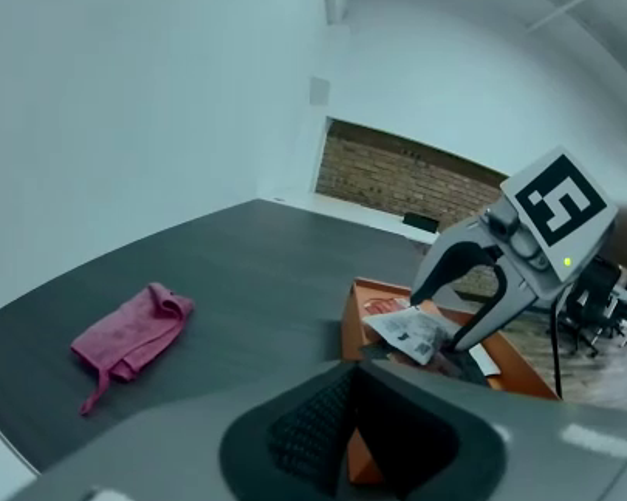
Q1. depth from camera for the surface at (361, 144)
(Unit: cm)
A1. 179.1 cm

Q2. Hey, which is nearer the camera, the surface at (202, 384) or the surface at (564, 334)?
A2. the surface at (202, 384)

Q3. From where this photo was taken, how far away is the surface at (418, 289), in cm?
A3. 22.1 cm

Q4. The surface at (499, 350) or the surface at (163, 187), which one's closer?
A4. the surface at (499, 350)

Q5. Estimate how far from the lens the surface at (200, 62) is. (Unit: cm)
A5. 46.9 cm

